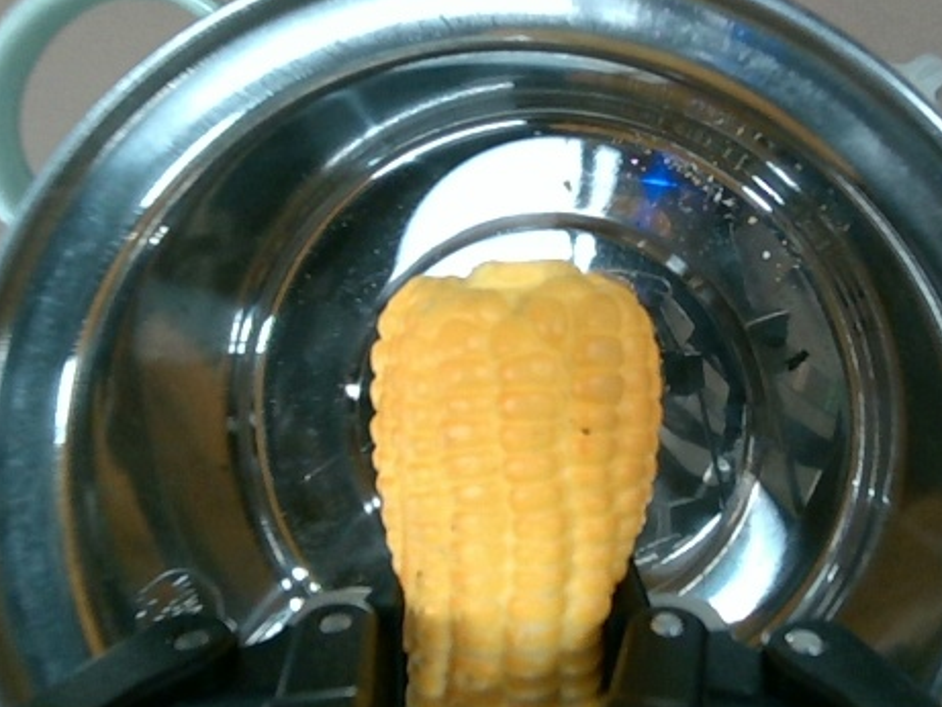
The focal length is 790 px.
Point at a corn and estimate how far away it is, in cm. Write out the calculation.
Pixel: (515, 372)
Edge pixels: (382, 513), (645, 509)
Size in pixels = √((645 − 382)² + (513 − 509)²) = 263 px
Physical size ≈ 4.1 cm
Distance from the camera = focal length × physical size / size in pixels = 790 × 4.1 / 263 = 12.3 cm
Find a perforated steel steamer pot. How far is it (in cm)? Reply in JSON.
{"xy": [883, 460], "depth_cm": 20.8}
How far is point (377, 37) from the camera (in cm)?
15.8
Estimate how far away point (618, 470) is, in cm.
11.8
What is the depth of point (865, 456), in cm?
21.7
